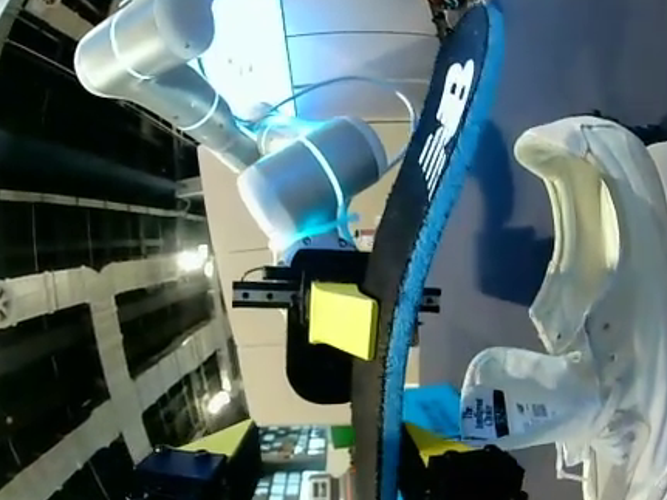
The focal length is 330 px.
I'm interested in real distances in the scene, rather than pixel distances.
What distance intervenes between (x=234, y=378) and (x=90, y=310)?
3.672m

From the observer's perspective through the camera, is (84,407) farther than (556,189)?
Yes

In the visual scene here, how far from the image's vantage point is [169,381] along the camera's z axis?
5.234m

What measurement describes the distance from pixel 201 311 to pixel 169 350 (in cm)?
120.6

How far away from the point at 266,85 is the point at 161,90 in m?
1.548

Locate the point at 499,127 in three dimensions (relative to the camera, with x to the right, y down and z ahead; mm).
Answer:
(226, -177, 391)

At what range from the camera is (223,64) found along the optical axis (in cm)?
162.4

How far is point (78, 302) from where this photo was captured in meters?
3.610

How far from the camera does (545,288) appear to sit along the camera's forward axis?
175 mm

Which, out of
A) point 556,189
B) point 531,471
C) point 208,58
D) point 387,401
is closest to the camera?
point 387,401

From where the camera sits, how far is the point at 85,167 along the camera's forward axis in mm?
3637

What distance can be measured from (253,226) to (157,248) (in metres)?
4.382

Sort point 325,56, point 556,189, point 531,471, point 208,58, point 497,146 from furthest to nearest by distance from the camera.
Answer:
point 325,56 > point 208,58 > point 497,146 > point 531,471 > point 556,189

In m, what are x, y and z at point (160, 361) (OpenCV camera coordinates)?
(-3.186, 1.937, 5.121)

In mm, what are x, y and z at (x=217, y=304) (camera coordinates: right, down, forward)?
(-2437, 1089, 6494)

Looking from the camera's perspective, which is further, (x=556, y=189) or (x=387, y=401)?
(x=556, y=189)

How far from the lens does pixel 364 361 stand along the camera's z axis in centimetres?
11.5

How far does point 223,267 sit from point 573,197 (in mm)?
2322

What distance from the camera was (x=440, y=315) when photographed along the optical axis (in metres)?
0.741

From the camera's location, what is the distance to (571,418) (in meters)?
0.120

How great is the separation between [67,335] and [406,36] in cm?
525.0

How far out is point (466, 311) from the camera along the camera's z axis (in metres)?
0.568

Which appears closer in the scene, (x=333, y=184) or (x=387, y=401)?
(x=387, y=401)
